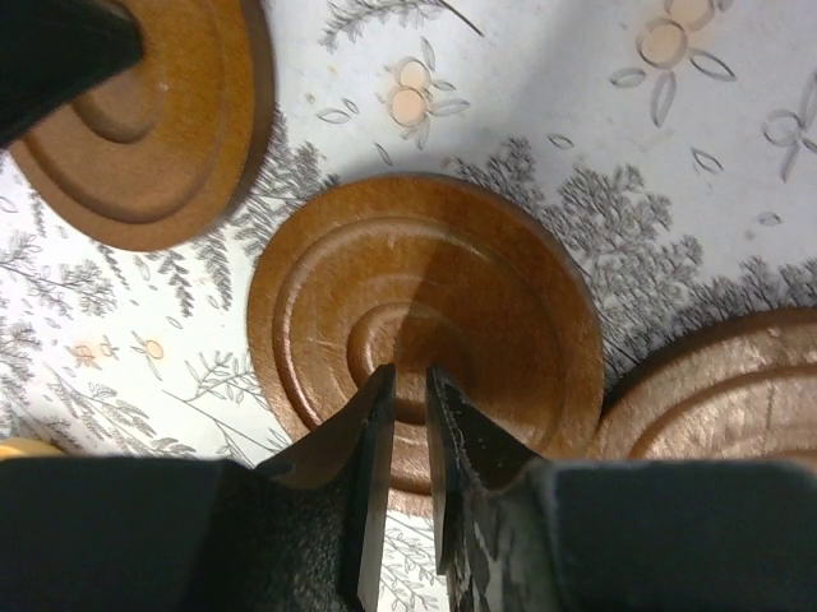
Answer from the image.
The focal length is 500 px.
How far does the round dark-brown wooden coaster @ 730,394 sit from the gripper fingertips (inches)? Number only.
3.3
